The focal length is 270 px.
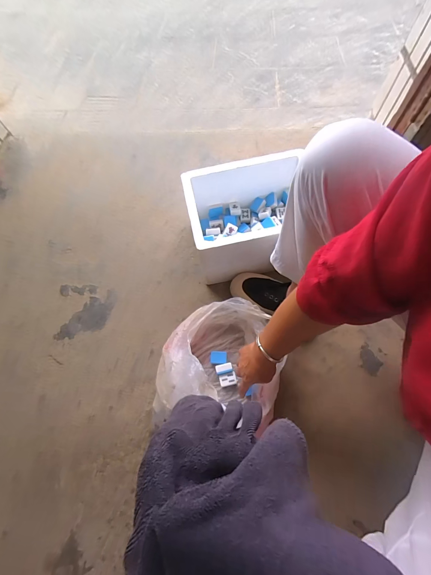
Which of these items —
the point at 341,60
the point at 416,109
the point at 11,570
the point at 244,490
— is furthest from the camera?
the point at 341,60

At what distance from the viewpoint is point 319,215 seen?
1.226 ft

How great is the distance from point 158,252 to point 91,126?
2.183 ft

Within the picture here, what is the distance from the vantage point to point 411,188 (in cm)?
21.5

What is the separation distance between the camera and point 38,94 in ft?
3.845

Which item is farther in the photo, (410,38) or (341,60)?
(341,60)

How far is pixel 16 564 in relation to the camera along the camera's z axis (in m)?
0.538

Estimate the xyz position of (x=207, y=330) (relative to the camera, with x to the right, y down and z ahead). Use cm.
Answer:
(-2.2, 11.4, 69.3)

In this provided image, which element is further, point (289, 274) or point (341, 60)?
point (341, 60)

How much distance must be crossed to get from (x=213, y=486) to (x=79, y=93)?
1.584 meters

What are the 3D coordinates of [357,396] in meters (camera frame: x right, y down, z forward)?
(0.341, 0.261, 0.635)

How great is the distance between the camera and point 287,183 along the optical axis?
0.739 metres

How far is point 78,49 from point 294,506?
1799 millimetres

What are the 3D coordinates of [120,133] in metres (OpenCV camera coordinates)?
(-0.366, -0.590, 1.020)

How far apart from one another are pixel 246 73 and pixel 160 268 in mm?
1030

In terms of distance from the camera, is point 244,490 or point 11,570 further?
point 11,570

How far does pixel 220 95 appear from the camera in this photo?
3.608ft

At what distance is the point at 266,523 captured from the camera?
11.6cm

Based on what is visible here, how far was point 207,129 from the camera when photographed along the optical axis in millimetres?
1019

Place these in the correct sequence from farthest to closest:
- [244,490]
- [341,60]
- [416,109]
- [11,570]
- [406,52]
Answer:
[341,60]
[406,52]
[416,109]
[11,570]
[244,490]

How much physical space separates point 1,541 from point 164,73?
1.617 meters

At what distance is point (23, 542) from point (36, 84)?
1625 millimetres

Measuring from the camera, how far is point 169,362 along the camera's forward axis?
0.557 metres
